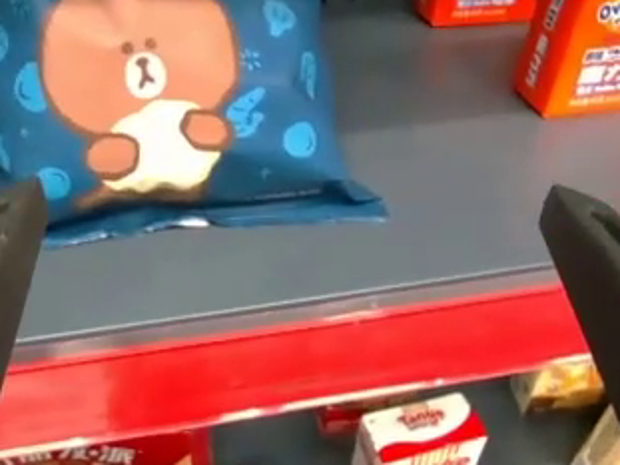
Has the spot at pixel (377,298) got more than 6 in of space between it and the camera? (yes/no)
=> yes
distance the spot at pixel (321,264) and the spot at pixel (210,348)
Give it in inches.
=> 2.7 in
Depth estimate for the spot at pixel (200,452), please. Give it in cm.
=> 62.4 cm
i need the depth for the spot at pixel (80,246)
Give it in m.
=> 0.299 m
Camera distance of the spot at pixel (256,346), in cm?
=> 27.7 cm
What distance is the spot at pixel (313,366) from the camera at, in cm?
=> 29.1 cm
